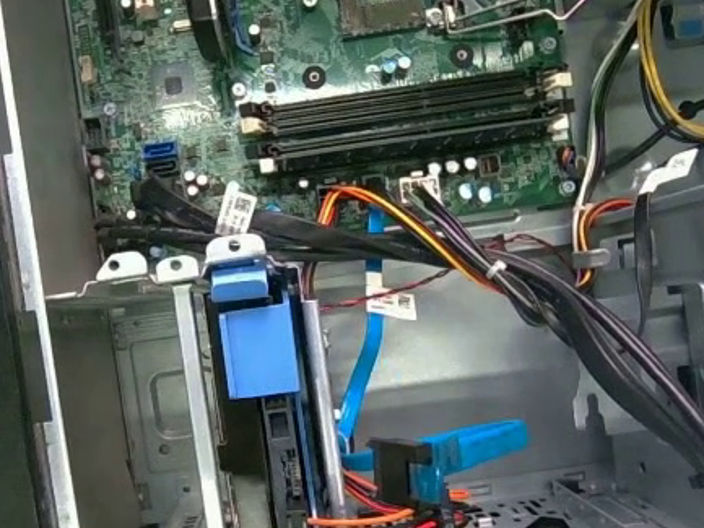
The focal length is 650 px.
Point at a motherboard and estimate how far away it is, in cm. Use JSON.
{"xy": [365, 28], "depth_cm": 32.3}
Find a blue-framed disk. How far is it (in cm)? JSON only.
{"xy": [254, 345], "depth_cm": 19.1}
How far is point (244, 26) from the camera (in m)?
0.326
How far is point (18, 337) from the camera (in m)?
0.180
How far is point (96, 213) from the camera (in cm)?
32.4
